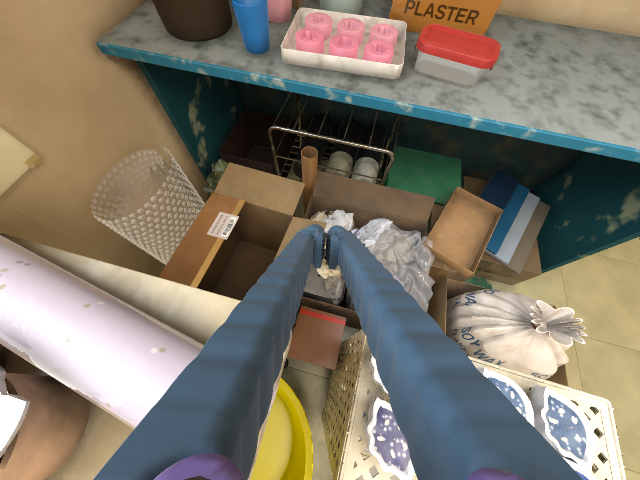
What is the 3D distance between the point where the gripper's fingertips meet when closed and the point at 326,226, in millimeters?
529

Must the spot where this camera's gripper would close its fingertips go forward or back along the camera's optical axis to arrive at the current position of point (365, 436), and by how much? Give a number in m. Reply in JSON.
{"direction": "forward", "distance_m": 0.101}

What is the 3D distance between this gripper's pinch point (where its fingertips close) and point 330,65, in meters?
0.485

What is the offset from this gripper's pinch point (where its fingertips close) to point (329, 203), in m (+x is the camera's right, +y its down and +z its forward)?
(0.029, -0.143, 0.617)

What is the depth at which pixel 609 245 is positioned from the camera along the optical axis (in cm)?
82.3

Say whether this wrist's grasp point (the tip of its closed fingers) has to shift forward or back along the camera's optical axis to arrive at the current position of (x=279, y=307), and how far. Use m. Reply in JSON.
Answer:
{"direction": "back", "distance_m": 0.190}

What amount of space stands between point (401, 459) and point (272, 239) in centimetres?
80.0

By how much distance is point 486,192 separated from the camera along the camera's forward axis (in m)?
1.060

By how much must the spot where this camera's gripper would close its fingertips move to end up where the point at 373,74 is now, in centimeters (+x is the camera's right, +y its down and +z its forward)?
(11.6, -38.6, 26.3)

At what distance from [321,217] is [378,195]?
0.216 meters

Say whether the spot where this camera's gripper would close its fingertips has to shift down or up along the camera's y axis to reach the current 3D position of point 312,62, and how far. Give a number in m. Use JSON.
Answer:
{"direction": "up", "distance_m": 0.415}

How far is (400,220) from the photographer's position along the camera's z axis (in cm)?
89.7

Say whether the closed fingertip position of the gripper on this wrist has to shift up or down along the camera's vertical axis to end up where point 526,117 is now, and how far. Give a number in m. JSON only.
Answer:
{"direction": "up", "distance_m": 0.270}

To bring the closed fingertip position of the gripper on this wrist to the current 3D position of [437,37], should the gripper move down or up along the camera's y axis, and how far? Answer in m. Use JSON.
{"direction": "up", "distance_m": 0.451}

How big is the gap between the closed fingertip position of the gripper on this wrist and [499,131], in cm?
50.7

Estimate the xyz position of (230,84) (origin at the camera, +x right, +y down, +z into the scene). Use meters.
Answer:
(-0.398, -0.691, 1.097)

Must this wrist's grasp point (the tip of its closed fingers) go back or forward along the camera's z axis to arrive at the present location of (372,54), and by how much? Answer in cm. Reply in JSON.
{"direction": "forward", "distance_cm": 24.9}

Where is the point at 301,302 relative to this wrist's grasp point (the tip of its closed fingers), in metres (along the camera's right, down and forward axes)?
(-0.068, 0.200, 0.512)

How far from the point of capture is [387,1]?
0.747 m

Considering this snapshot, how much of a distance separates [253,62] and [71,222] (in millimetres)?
630
